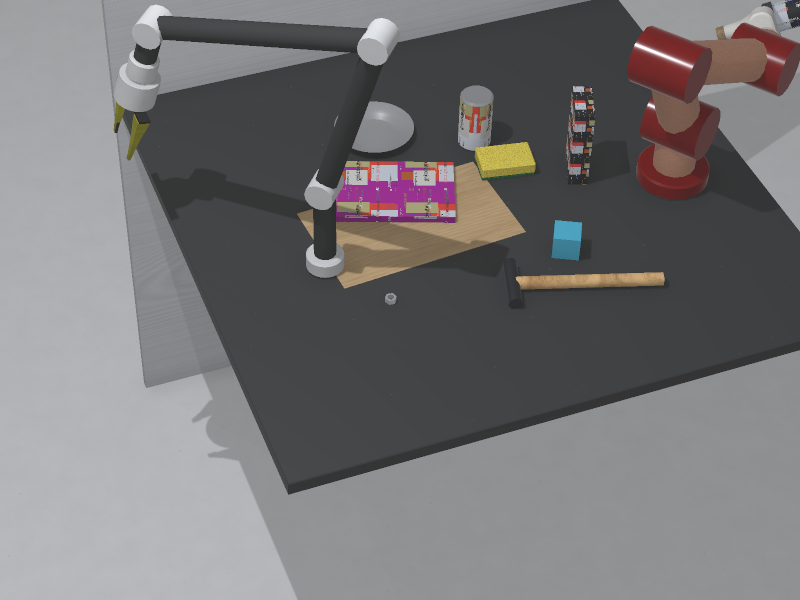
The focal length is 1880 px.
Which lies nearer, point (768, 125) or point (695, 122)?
point (695, 122)

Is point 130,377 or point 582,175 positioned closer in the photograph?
point 582,175

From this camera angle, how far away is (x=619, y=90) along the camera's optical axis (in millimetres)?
3940

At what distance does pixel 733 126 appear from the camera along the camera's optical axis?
522.6 centimetres

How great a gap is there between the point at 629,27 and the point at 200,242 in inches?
44.44

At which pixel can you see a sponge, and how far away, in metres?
(505, 161), 3.724 metres

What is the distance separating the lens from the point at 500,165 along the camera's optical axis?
146.25 inches

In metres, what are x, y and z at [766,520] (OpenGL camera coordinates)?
(0.826, -0.497, -4.236)

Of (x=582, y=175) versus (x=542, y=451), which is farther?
(x=542, y=451)

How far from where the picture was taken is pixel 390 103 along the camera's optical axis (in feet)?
12.774

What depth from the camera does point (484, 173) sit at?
12.177ft

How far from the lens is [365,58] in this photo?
3.126 meters

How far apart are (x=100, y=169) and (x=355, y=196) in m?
1.562

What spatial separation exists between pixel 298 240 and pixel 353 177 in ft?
0.645

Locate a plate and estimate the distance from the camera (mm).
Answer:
(383,128), 3829 mm

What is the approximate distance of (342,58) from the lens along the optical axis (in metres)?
3.998

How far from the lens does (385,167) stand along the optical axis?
3725 millimetres

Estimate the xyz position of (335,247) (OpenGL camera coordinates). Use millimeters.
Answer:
(-120, 98, -3500)

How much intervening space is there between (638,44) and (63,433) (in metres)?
1.735
